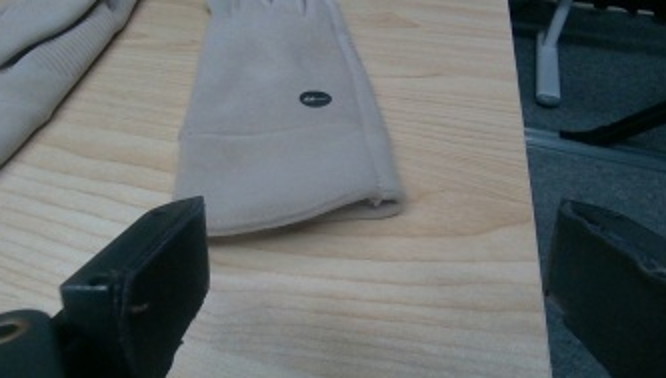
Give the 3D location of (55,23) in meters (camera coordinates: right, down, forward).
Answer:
(-0.157, -0.094, 0.248)

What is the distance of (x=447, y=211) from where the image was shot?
0.169 metres

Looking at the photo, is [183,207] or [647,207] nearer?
[183,207]

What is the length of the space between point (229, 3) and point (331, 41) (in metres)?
0.084

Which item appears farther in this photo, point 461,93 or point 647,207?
point 647,207

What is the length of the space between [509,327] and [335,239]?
64 millimetres

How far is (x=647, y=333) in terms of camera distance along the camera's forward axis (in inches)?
2.58

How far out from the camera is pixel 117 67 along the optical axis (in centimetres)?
24.7

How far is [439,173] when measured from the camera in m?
0.186

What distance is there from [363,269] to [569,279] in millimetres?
74

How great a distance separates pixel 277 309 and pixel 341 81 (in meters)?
0.124

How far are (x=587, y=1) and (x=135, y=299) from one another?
226.7 centimetres

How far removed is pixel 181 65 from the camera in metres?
0.250

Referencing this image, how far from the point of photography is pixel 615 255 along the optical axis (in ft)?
0.236

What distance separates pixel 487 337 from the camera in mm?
130

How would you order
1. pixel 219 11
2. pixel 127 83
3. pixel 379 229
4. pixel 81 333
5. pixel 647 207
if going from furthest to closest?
pixel 647 207 → pixel 219 11 → pixel 127 83 → pixel 379 229 → pixel 81 333

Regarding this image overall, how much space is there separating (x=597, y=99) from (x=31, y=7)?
1.533m

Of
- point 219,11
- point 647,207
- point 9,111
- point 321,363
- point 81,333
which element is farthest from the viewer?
point 647,207

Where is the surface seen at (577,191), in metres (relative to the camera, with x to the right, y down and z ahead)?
(0.606, 0.005, 1.075)

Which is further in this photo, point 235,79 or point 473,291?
point 235,79

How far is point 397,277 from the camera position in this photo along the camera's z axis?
145 mm

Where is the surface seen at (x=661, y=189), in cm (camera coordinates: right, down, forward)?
(82.7, 0.0, 108.7)

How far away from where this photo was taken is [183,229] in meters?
0.081
